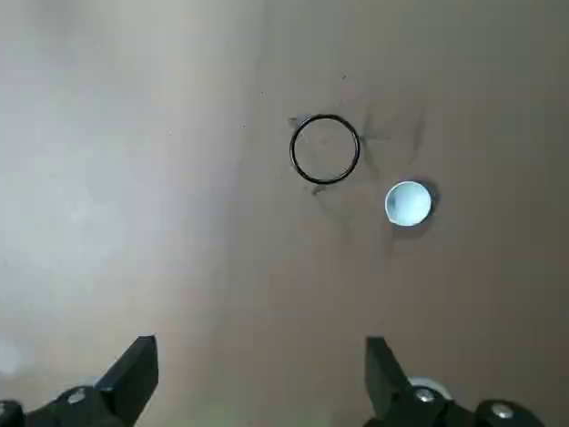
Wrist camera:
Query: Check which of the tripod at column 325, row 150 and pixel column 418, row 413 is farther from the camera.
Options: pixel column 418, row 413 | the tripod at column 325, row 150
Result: the tripod at column 325, row 150
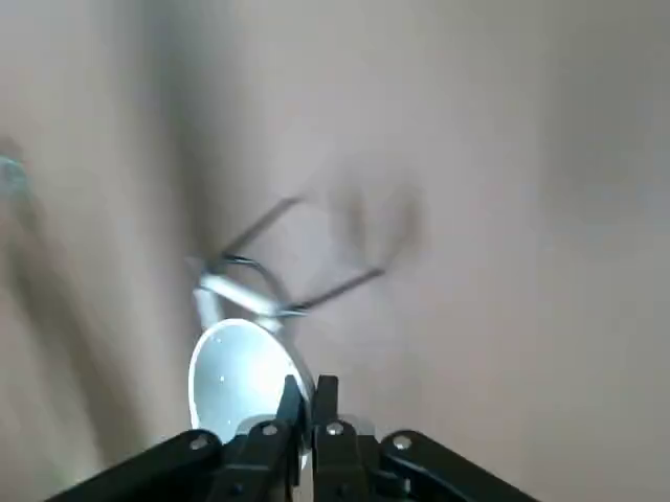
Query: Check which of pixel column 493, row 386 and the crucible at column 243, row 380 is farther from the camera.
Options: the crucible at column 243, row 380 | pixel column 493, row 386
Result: pixel column 493, row 386
